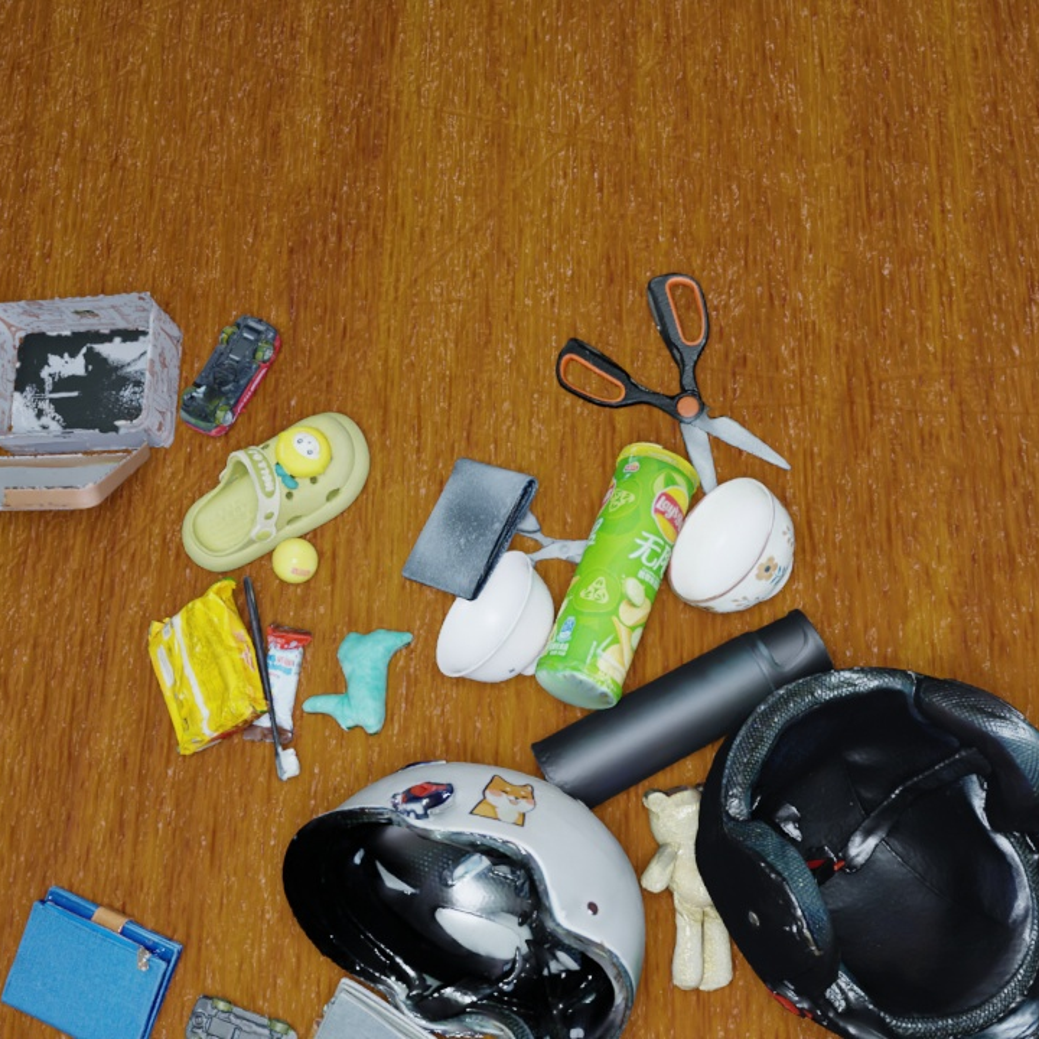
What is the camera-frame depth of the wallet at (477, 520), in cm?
113.8
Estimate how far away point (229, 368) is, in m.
1.20
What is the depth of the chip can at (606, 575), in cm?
107.5
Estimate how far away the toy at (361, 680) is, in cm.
113.3
